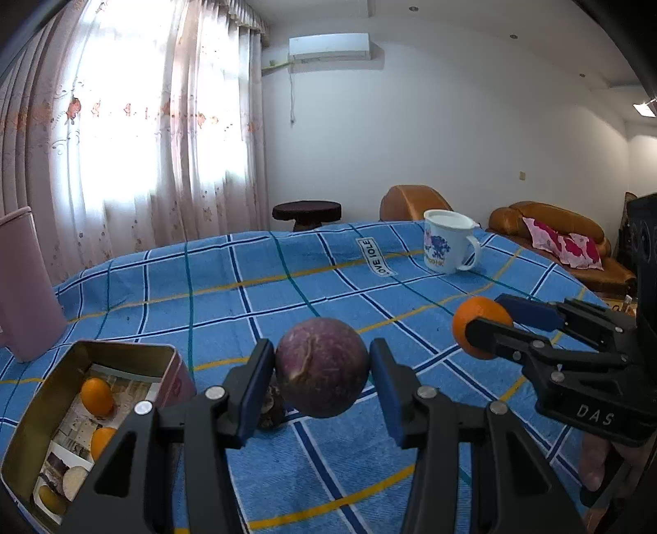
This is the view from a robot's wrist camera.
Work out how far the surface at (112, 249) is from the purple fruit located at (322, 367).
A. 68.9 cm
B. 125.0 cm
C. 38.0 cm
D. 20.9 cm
B

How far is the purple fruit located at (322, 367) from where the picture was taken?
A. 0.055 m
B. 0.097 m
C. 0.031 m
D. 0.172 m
B

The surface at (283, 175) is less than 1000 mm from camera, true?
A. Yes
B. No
B

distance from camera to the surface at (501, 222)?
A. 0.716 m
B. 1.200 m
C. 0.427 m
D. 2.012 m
D

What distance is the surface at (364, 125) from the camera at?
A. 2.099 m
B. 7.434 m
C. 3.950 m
A

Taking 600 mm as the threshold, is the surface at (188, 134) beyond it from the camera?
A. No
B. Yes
B

